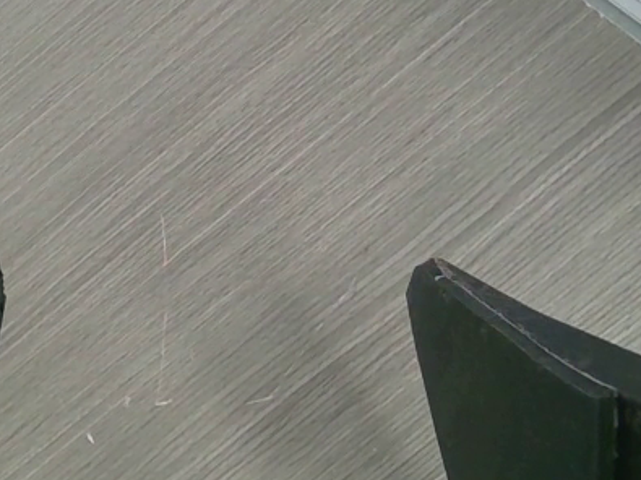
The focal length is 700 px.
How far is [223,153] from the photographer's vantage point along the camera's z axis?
1.205ft

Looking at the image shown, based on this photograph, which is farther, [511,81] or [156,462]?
[511,81]

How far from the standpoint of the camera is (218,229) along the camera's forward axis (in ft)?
1.162

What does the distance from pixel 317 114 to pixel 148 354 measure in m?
0.149

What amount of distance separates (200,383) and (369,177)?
0.128 meters

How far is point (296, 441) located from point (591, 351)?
23.5 cm

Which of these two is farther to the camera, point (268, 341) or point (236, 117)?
point (236, 117)

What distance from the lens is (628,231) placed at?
0.323 metres

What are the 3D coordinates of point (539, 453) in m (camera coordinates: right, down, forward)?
(0.028, 0.028, 0.099)

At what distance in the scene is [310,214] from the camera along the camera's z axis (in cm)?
34.8

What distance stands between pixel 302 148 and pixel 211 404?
0.134 m

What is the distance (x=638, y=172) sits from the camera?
330 mm

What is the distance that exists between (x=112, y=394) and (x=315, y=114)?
17.5cm

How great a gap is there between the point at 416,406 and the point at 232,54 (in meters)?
0.208

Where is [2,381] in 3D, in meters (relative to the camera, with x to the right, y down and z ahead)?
(-0.165, 0.074, 0.349)

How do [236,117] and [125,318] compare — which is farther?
[236,117]

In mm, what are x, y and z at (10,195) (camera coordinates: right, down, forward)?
(-178, -25, 381)

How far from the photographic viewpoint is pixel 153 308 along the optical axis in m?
0.348

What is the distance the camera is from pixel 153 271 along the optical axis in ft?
1.159

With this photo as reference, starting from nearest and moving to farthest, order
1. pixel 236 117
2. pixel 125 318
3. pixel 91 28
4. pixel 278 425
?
1. pixel 278 425
2. pixel 125 318
3. pixel 236 117
4. pixel 91 28

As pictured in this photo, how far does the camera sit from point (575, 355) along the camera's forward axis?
98 millimetres

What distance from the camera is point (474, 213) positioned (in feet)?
1.103

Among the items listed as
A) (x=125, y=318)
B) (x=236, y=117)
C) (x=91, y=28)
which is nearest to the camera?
(x=125, y=318)
